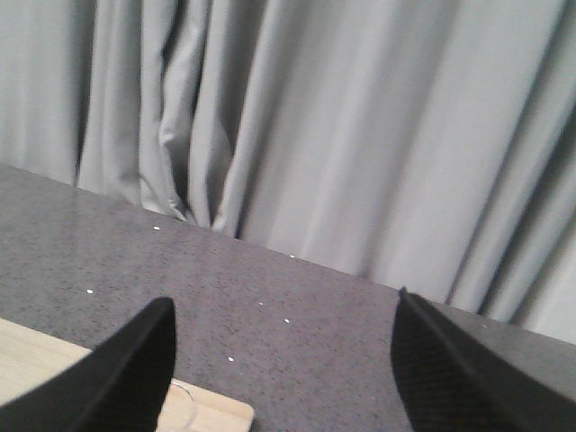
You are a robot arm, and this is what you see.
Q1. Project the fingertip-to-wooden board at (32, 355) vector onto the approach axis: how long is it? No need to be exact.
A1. approx. 0.22 m

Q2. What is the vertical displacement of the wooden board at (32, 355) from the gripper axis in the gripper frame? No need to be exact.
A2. down 0.19 m

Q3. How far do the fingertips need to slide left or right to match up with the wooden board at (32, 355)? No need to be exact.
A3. left 0.22 m

